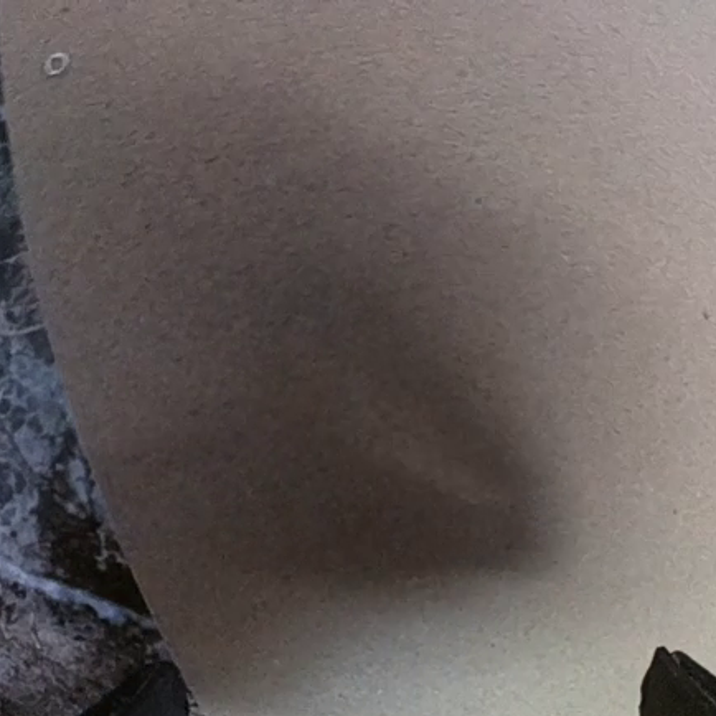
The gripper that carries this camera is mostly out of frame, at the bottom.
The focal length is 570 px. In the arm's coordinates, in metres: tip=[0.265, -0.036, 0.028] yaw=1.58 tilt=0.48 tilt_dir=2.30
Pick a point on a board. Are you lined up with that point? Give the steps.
Board: at (466, 330)
Where the gripper would land: (385, 655)
Offset right in the picture: about 0.018 m
Offset up in the picture: about 0.065 m
Picture right, in the arm's axes = (cos(yaw), sin(yaw)) = (cos(1.58), sin(1.58)) = (-0.009, 1.000)
Picture up, in the arm's axes = (-sin(yaw), cos(yaw)) = (-1.000, -0.009)
Move = offset right * picture right + offset up * picture up = 0.018 * (-0.009, 1.000) + 0.065 * (-1.000, -0.009) = (-0.065, 0.017) m
Target = tip + move = (0.265, -0.036) + (-0.065, 0.017) = (0.200, -0.019) m
Length of the move = sqrt((-0.065)^2 + 0.017^2) = 0.067 m
Lined up (within 0.02 m)? 0.067 >= 0.02, so no
